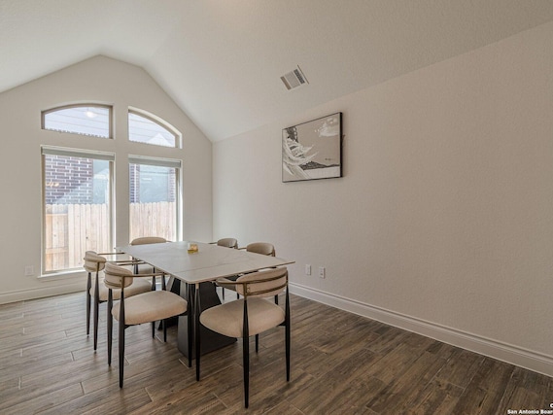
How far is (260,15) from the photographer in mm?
2843

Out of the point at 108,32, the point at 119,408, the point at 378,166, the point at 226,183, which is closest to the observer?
the point at 119,408

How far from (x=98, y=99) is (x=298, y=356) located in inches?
176

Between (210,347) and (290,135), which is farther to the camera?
(290,135)

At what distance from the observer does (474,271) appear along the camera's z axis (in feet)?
7.50

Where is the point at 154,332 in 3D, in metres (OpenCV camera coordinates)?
(-1.17, 1.20, 2.63)

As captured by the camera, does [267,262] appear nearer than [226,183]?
Yes

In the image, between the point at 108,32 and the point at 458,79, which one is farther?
the point at 108,32

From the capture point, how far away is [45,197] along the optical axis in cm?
388

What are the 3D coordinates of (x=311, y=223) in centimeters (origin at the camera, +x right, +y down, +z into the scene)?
(47, 21, 363)

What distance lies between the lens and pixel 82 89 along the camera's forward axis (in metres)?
4.02

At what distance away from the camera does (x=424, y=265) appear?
2.58 metres

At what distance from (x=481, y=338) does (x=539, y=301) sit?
526mm

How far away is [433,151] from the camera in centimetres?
250

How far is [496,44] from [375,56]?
37.4 inches

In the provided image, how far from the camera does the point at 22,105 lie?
11.9 feet

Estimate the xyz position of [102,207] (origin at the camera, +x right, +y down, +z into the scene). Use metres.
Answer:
(-2.74, 0.00, 4.34)

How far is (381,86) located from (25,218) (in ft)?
15.4

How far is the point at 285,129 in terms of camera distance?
387 cm

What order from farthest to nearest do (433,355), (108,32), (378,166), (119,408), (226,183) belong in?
(226,183) → (108,32) → (378,166) → (433,355) → (119,408)

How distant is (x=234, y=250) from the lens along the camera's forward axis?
299 centimetres

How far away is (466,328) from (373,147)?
6.19 ft

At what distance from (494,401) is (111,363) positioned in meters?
2.70
